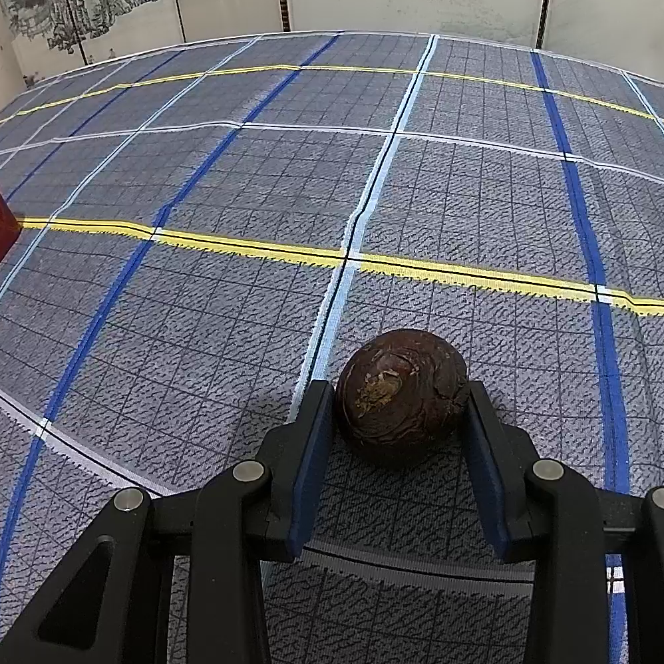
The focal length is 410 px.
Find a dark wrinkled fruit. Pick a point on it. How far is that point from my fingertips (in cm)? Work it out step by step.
Where the fingertips would meet: at (396, 401), depth ≈ 12.9 cm
Dark wrinkled fruit: at (402, 388), depth ≈ 10.1 cm
Forward = object depth - fingertip depth = 10.1 - 12.9 = -2.8 cm
Right of the fingertips ≈ 0.1 cm
Down from the fingertips ≈ -1.2 cm
Total distance = sqrt(forward^2 + right^2 + down^2) = sqrt((-2.8)^2 + 0.1^2 + (-1.2)^2) = 3.0 cm
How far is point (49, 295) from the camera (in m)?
0.156
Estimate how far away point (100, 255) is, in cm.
17.2
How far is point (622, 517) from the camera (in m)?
0.062
